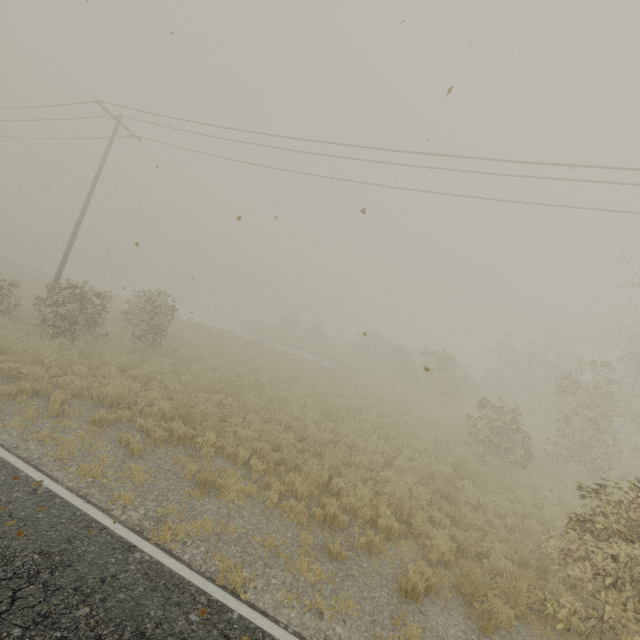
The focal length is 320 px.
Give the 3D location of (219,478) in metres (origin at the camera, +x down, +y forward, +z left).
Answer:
(3.79, 7.66, 2.41)

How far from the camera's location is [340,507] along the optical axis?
813 cm

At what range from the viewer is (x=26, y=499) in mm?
5617

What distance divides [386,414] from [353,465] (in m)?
5.68

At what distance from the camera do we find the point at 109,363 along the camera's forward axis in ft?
44.5

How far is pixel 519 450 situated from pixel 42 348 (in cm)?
1987

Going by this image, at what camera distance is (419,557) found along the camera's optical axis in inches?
256

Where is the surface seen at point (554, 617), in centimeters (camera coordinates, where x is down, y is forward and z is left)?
(567, 610, -447)

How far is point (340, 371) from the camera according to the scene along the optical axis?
74.9 feet

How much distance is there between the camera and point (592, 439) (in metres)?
13.4

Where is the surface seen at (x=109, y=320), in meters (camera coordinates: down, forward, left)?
(0.03, 20.08, 13.21)

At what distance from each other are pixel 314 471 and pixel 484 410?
30.1ft

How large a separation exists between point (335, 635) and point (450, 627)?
85.0 inches

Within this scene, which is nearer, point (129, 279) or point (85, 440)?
point (85, 440)

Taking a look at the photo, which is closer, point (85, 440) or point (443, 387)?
point (85, 440)

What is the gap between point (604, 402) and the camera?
13.8 m

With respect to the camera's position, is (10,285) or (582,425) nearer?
(582,425)

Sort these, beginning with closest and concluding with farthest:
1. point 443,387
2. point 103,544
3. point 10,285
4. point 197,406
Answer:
1. point 103,544
2. point 197,406
3. point 10,285
4. point 443,387

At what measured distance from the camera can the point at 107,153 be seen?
17.9 meters

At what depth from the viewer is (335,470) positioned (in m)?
9.67

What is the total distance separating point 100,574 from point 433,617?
5.46m

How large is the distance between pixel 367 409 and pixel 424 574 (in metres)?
9.78

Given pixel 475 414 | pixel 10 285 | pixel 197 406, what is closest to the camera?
pixel 197 406
